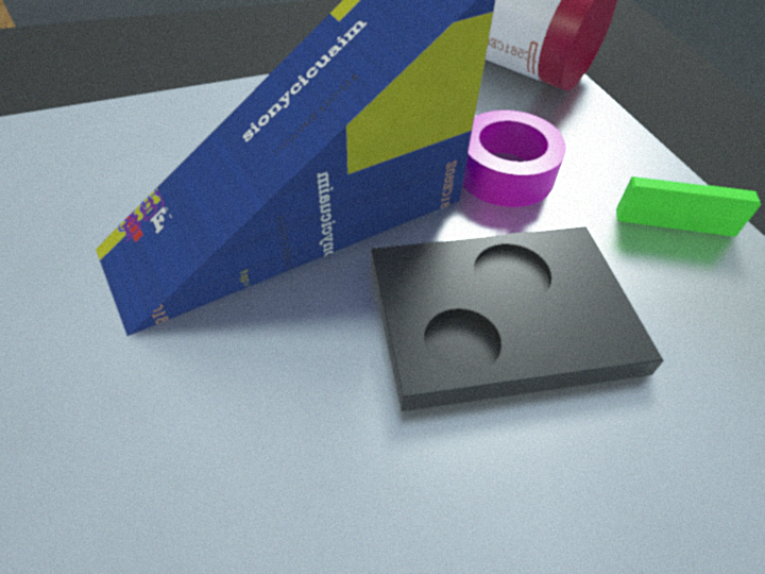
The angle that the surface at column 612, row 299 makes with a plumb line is 90°.
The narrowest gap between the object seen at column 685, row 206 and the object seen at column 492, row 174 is 2.9 centimetres.
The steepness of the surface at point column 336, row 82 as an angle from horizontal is 32°.
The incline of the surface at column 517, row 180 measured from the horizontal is 89°.
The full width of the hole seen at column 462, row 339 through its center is 2.7 centimetres.
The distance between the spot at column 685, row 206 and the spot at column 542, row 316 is 9.1 centimetres.
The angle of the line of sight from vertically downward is 39°.
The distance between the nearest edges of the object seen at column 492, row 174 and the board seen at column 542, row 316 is 2.5 centimetres.
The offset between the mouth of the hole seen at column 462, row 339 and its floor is 0.6 centimetres.
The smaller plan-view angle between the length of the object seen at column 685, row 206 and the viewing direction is 82°.
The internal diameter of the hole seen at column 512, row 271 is 3.0 centimetres.
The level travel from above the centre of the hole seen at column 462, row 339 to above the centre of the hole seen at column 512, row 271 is 3.9 centimetres.
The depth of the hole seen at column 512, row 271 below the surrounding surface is 0.4 centimetres.
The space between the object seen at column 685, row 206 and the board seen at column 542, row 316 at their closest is 2.3 centimetres.
